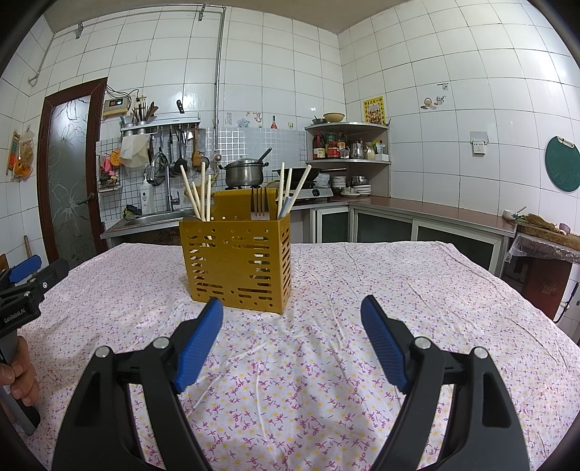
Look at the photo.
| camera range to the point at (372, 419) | 12.9 centimeters |
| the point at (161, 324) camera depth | 26.0 centimeters |
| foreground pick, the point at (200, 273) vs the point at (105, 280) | The point at (200, 273) |
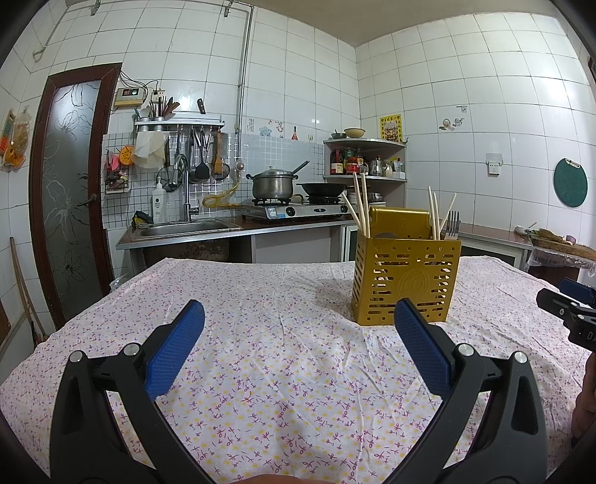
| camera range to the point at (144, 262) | 83.8 centimeters |
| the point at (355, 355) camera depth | 24.2 centimeters |
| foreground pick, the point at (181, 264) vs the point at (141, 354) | The point at (141, 354) |
